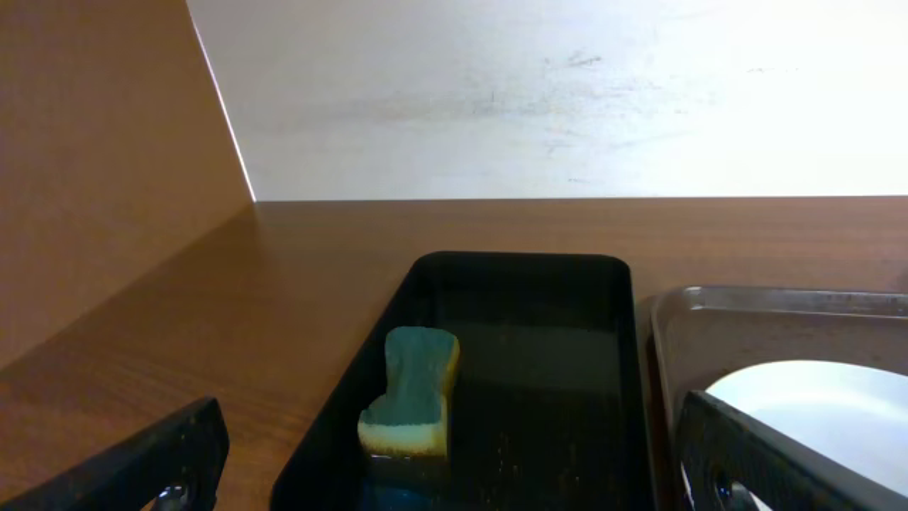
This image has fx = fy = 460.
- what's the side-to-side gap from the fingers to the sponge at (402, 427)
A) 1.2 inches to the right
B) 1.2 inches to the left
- B) 1.2 inches to the left
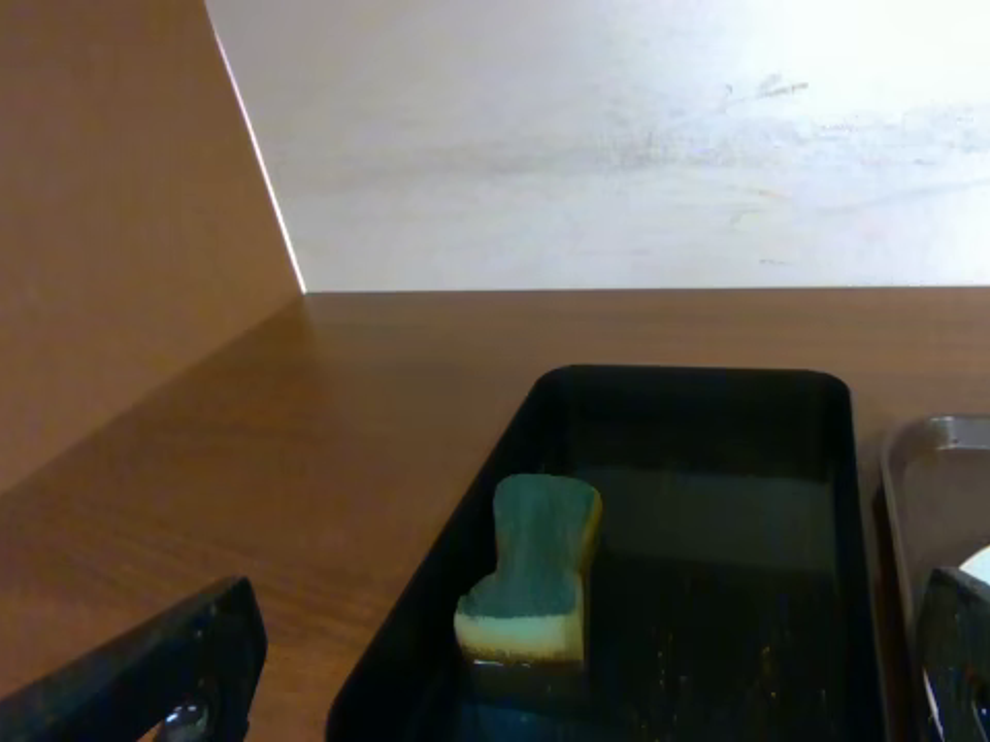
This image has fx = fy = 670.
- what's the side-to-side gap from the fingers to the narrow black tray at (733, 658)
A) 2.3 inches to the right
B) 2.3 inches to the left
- A) 2.3 inches to the right
